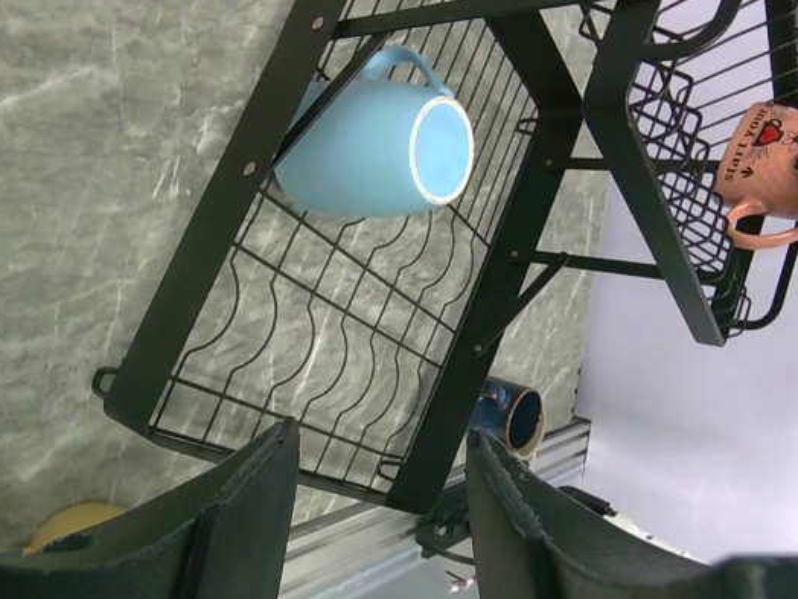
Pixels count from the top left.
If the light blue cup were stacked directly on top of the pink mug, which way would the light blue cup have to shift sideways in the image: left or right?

right

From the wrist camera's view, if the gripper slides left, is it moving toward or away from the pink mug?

away from

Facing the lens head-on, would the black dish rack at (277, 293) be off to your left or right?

right

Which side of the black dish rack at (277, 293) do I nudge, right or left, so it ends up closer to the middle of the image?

left

